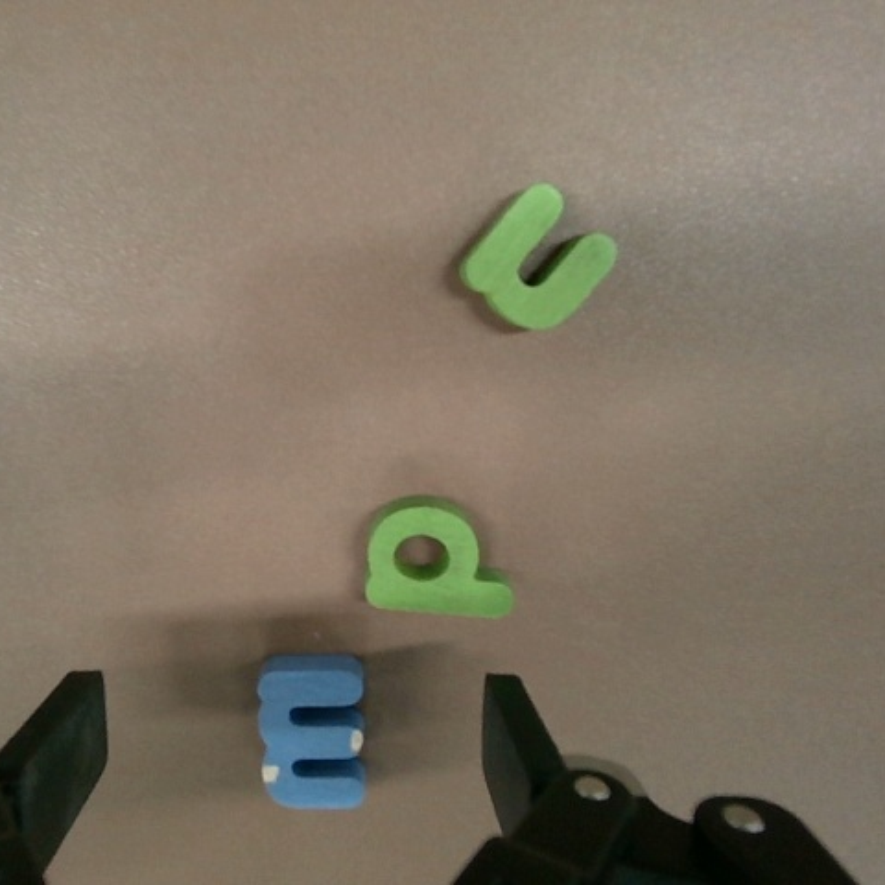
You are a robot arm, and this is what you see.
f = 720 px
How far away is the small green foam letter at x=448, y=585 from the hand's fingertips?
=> Approx. 4.9 cm
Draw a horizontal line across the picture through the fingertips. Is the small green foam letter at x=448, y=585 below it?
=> No
